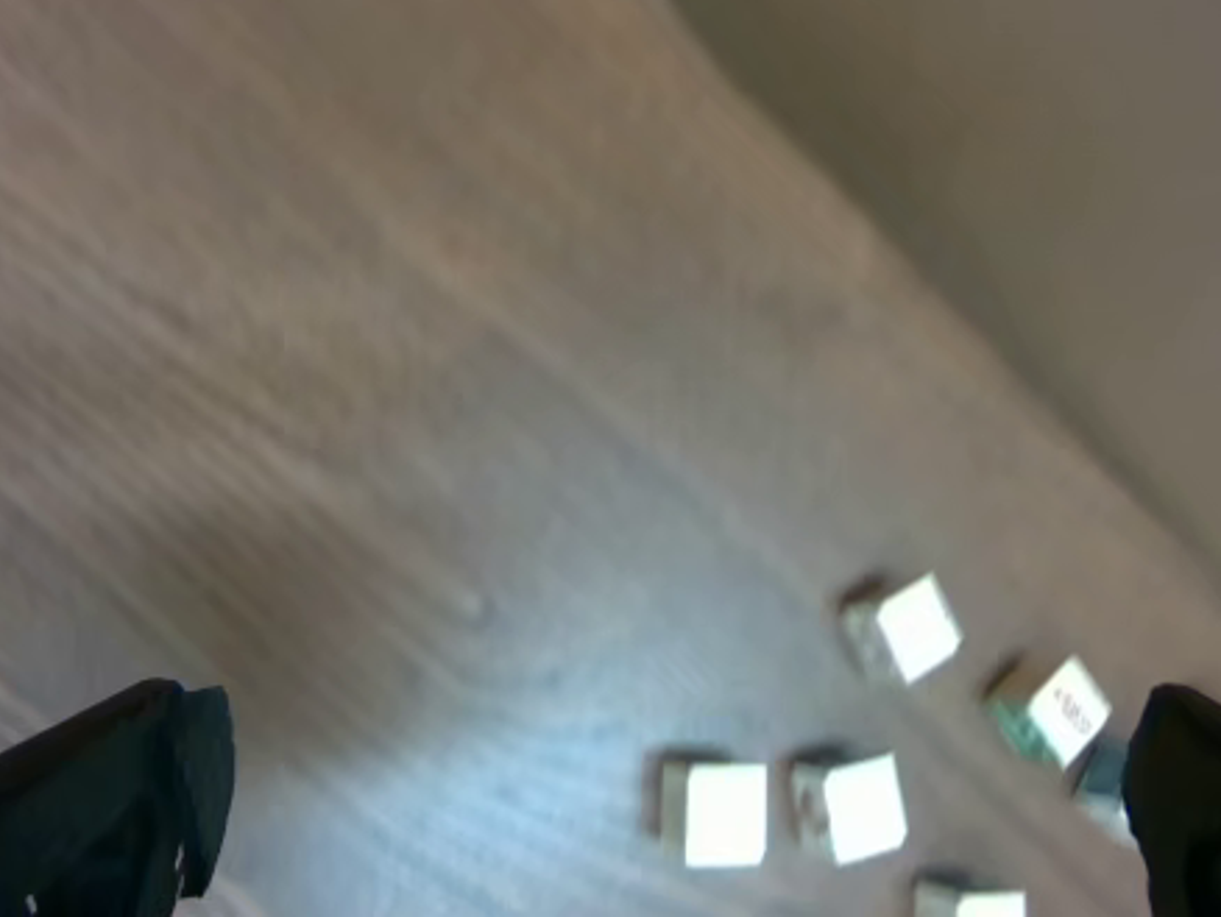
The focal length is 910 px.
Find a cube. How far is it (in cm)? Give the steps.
Pixel: (1046, 703)
Edges: (1012, 742), (1089, 674)
Span in pixels = √((1089 − 1012)² + (742 − 674)²) = 103 px
True span ≈ 4.6 cm
Distance from the camera = focal length × true span / span in pixels = 910 × 4.6 / 103 = 40.6 cm
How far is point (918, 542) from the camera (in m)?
0.414
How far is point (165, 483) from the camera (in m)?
0.318
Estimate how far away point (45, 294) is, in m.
0.319
